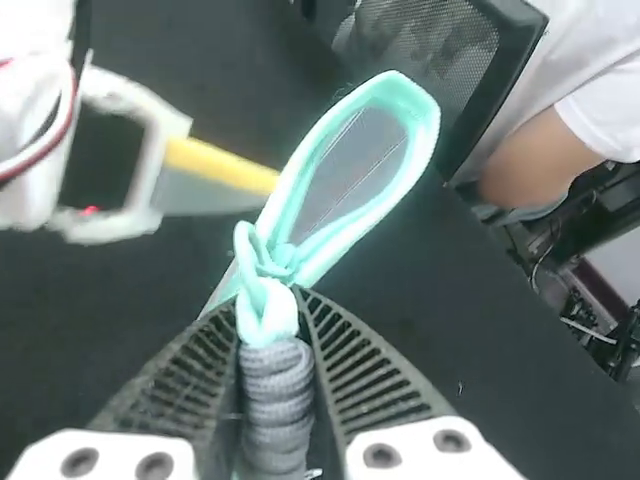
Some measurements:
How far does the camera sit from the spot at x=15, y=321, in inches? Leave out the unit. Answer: 11.1
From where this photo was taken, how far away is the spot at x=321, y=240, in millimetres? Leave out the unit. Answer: 146
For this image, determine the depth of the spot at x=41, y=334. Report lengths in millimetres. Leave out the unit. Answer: 286
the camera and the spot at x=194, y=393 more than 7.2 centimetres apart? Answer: Yes.
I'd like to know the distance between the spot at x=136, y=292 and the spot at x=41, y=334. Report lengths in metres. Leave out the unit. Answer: 0.062
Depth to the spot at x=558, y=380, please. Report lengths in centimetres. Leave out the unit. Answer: 44.5
